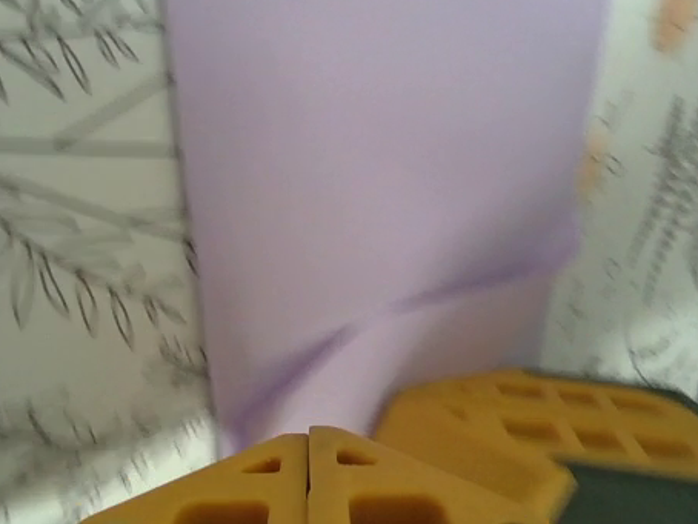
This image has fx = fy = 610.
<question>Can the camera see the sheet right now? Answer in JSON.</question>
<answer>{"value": true}</answer>
